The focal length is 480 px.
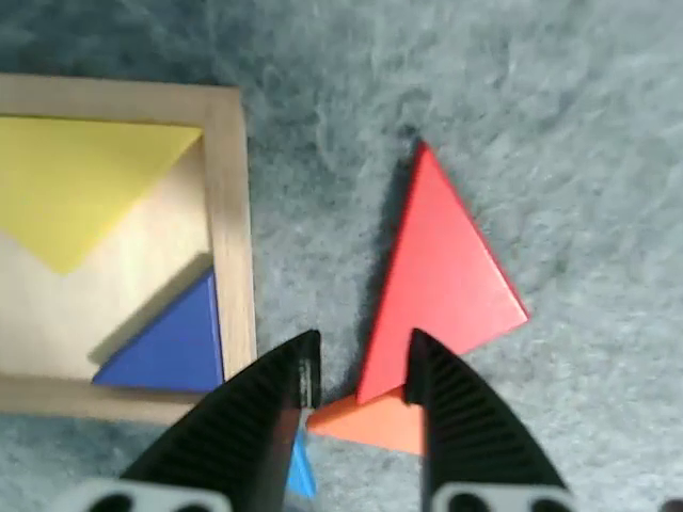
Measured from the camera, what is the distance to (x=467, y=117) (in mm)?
139

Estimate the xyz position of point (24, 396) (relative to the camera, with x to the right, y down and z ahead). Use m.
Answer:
(-0.124, 0.053, 0.181)

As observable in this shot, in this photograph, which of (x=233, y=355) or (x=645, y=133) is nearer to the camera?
(x=645, y=133)

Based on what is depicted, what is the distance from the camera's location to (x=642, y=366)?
0.173 meters

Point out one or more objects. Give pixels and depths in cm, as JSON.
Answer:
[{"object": "red triangle", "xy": [444, 276], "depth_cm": 15.1}]

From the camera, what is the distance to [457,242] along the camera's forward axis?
5.74 inches

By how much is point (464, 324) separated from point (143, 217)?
10.9 centimetres

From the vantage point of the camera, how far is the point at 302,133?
14.2 centimetres

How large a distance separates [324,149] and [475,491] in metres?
0.101

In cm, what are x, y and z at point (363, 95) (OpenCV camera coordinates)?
(0.3, -4.6, 13.7)

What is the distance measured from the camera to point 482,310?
15.5cm

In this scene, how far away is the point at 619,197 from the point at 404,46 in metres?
0.079

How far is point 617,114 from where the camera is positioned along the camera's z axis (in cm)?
13.7

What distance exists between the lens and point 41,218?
0.479 feet

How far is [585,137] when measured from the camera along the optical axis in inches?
5.51

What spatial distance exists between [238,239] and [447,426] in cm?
8.6

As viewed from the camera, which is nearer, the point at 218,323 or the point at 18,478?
the point at 218,323

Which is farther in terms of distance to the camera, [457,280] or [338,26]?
[457,280]
